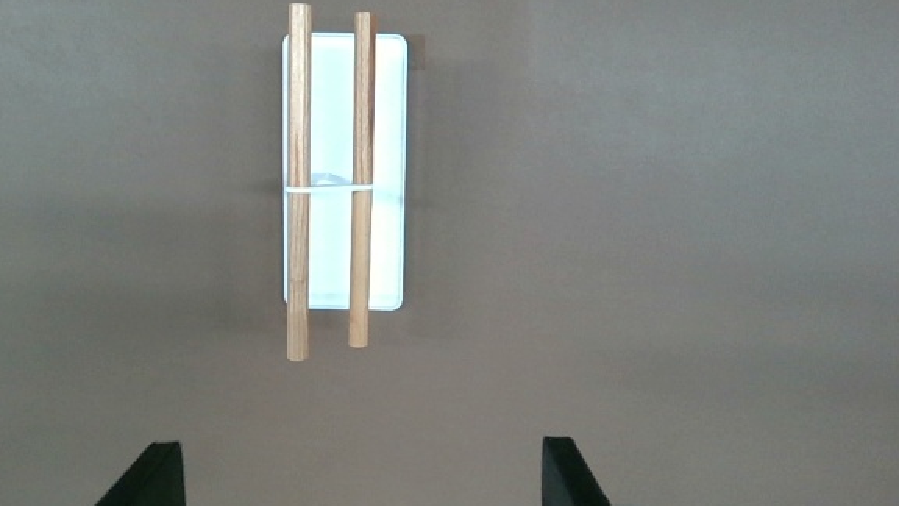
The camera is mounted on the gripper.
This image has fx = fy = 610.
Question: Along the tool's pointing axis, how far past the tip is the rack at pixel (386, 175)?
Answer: 37.1cm

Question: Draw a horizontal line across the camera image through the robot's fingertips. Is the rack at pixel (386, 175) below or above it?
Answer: above

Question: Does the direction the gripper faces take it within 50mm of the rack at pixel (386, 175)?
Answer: nope

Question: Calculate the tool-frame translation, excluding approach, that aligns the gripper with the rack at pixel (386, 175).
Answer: left by 0.6cm, then up by 7.1cm

